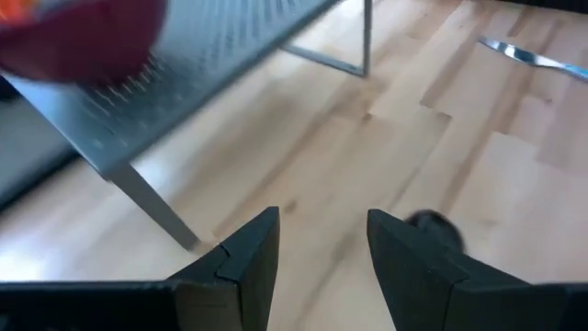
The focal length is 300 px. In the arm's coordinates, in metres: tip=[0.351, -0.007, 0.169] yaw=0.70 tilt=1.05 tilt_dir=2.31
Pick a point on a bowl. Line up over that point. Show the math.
Bowl: pixel (84, 42)
Where the gripper would land: (324, 323)
Error right in the image ~ -0.131 m
Error up in the image ~ 0.109 m
Image right, in the arm's axes = (cos(yaw), sin(yaw)) = (cos(0.70), sin(0.70)) = (0.765, 0.644)
Image up, in the arm's axes = (-sin(yaw), cos(yaw)) = (-0.644, 0.765)
Move = error right * image right + error up * image up = -0.131 * (0.765, 0.644) + 0.109 * (-0.644, 0.765) = (-0.170, -0.001) m
New position = tip + move = (0.351, -0.007) + (-0.170, -0.001) = (0.181, -0.008) m
Distance to move = sqrt((-0.170)**2 + (-0.001)**2) = 0.170 m
Already lined up (within 0.02 m)? 0.170 >= 0.02, so no
